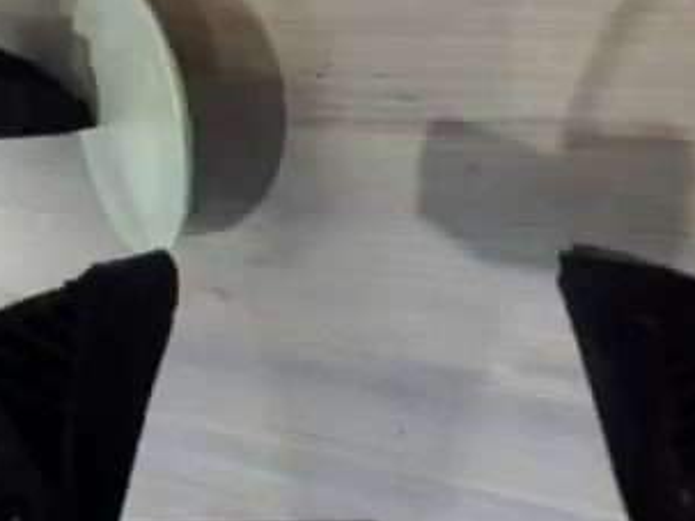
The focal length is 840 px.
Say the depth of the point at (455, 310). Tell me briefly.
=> Depth: 325 millimetres.
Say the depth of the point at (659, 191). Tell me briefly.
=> Depth: 276 millimetres.
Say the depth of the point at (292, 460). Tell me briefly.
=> Depth: 386 millimetres.
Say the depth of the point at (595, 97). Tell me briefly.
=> Depth: 276 millimetres.
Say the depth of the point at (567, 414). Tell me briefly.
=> Depth: 317 millimetres.
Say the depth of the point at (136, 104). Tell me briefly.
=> Depth: 333 millimetres.
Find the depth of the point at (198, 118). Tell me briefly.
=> 352 millimetres or so.
